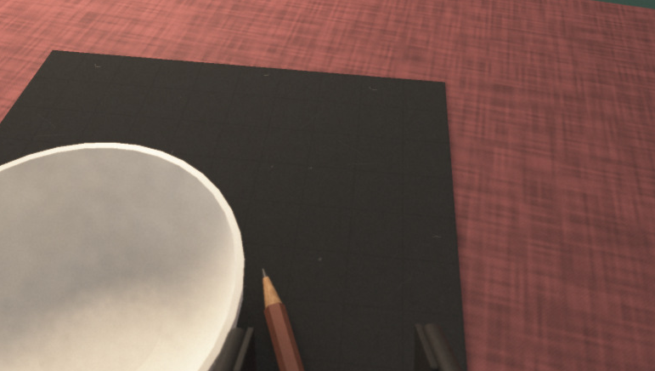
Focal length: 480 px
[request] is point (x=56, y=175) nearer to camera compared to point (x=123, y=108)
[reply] Yes
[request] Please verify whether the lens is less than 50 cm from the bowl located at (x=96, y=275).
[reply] Yes
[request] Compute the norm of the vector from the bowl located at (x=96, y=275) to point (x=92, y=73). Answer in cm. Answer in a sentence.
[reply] My estimate is 16.5 cm.
